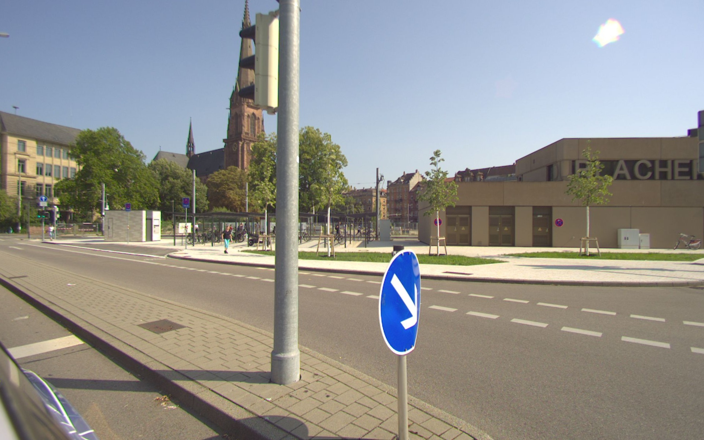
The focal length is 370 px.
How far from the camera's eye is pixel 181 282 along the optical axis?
9431mm

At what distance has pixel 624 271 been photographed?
1223 centimetres

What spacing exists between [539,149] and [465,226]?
31.1 feet

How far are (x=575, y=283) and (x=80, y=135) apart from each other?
88.8 meters

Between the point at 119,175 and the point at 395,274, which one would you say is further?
the point at 119,175

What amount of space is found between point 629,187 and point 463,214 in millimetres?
11204

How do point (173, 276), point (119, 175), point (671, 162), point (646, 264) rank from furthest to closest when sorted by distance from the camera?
point (119, 175) → point (671, 162) → point (646, 264) → point (173, 276)

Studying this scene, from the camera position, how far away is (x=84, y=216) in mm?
78466

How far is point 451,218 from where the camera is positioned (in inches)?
1043

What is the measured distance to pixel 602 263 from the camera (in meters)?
15.5

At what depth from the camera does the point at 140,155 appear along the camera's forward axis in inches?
2991

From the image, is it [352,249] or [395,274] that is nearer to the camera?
[395,274]

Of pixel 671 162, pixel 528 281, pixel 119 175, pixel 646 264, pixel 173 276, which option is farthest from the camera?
pixel 119 175

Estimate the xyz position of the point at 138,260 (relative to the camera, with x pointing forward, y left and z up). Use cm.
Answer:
(1656, 944, -182)

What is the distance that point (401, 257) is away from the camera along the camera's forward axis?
51.1 feet

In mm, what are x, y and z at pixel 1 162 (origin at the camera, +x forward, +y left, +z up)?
(73061, 68886, 10927)

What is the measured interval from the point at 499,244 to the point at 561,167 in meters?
6.73

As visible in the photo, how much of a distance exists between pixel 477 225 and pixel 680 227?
1336 centimetres

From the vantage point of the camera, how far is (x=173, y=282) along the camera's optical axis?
366 inches

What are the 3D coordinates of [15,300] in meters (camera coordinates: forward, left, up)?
(7.01, 6.35, -1.52)

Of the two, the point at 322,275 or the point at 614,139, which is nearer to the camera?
the point at 322,275

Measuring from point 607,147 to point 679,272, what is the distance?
55.0ft

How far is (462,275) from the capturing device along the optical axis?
35.8ft
